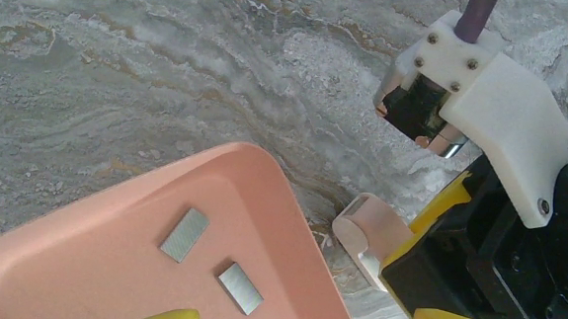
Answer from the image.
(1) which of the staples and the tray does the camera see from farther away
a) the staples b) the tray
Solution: a
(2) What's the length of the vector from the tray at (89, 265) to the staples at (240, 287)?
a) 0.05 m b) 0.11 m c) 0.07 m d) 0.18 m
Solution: c
